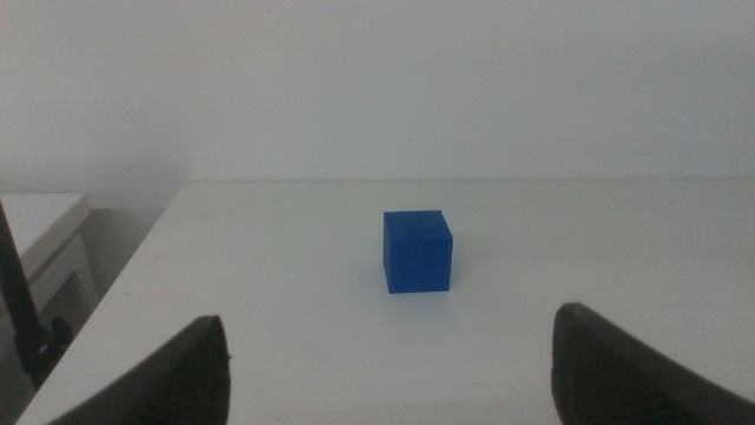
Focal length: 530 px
**Question:** Suppose a light puff of air blows the dark strut at pixel <26, 301> slightly toward the camera's right. Do the dark strut at pixel <26, 301> and the blue cube at pixel <417, 252> end up closer together or further apart?
A. closer together
B. further apart
**Answer:** A. closer together

**Question:** If a laser dot intended for the dark strut at pixel <26, 301> fell on the blue cube at pixel <417, 252>, would the dot be off to the left or right of where it should be?
A. right
B. left
**Answer:** A. right

